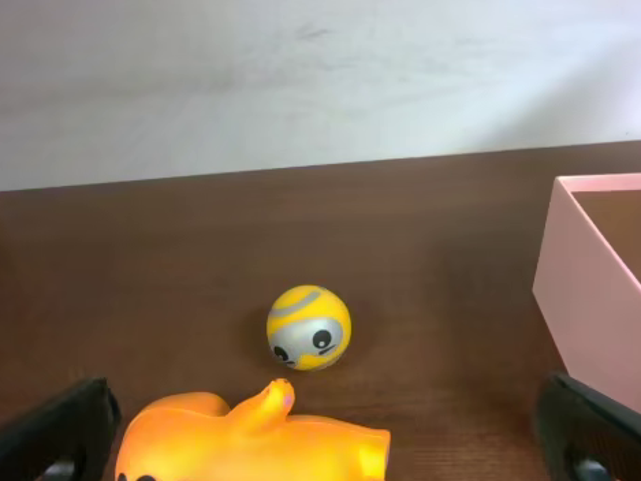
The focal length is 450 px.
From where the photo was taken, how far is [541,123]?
1.904 ft

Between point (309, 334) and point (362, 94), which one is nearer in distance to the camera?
point (309, 334)

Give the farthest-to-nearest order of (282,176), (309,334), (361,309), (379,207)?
(282,176)
(379,207)
(361,309)
(309,334)

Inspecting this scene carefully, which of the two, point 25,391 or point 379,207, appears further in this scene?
point 379,207

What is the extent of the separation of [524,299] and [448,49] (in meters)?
0.339

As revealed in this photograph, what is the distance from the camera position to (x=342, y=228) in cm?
47.5

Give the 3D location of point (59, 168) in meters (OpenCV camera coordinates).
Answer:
(-0.380, -0.104, 0.648)

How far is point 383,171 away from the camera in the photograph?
586 millimetres

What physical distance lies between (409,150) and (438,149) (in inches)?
1.54

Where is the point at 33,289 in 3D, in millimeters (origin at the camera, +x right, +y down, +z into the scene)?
(-285, 48, 442)

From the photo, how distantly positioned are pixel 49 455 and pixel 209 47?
55.9 centimetres

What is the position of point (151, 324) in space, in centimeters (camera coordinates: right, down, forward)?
(-14.4, 7.1, 37.8)

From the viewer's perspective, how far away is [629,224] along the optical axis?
12.03 inches

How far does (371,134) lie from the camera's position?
1.966 feet

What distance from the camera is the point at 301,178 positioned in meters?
0.592

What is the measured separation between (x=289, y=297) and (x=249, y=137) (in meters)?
0.357

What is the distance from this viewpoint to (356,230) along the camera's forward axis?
47.0cm

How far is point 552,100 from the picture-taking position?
56.5cm

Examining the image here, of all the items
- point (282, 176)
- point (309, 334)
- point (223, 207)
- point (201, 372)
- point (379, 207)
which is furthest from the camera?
point (282, 176)

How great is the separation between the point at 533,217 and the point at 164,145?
481 millimetres

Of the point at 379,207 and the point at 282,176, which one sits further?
the point at 282,176

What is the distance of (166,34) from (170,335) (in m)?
0.385

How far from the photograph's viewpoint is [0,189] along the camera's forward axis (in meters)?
0.673
